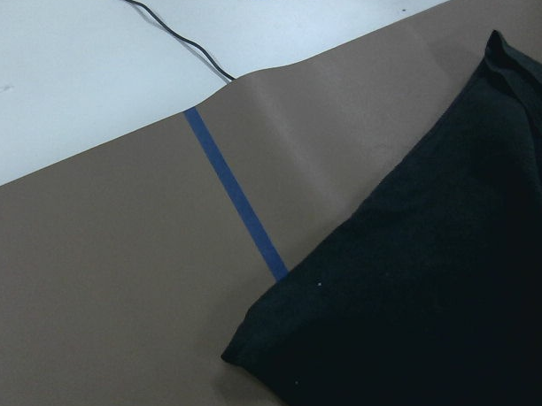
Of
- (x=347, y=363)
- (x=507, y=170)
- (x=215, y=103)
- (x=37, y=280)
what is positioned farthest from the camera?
(x=215, y=103)

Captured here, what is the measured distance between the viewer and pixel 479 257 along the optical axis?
0.855 ft

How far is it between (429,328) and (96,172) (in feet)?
0.801

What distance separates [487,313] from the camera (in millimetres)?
252

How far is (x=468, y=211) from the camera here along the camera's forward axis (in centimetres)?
27.3

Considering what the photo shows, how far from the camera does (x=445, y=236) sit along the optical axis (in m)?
0.264

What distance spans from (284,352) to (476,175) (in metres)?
0.178

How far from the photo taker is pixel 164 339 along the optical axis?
0.822ft

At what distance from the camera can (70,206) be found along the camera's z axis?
28.3 centimetres

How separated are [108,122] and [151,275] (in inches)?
8.91

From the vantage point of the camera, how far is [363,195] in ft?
0.958

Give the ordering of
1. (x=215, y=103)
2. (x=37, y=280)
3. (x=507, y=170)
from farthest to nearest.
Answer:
(x=215, y=103), (x=507, y=170), (x=37, y=280)

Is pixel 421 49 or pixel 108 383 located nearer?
pixel 108 383

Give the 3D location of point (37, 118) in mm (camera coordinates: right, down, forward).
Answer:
(-244, -88, 428)

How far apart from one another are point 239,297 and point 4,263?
156mm

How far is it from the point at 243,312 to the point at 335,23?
37.8 cm

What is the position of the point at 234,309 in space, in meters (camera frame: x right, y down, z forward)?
(-0.023, 0.067, 0.258)

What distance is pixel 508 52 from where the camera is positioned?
31.4 centimetres

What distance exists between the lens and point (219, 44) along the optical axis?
0.474m

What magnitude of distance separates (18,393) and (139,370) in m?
0.071

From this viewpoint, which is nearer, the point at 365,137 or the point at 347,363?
the point at 347,363

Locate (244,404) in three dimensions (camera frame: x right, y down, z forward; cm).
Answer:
(-1.5, 11.7, 23.7)
